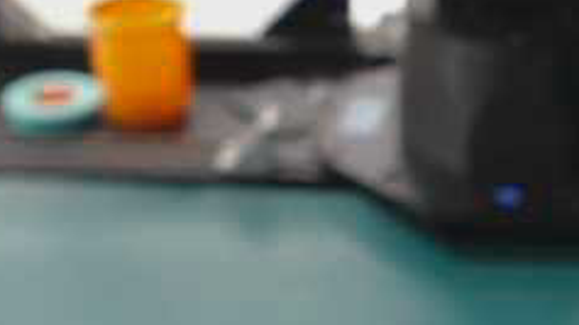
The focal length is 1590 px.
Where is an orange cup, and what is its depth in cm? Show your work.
Pixel: (140, 57)
Endpoints: (91, 61), (191, 61)
Size in the image = 191 - 91 = 100 px
True size ~ 5.5 cm
Depth = focal length * true size / size in the image = 1590 * 5.5 / 100 = 87.5 cm
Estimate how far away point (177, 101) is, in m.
0.907
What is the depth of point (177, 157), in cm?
86.5
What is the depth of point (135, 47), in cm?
87.9
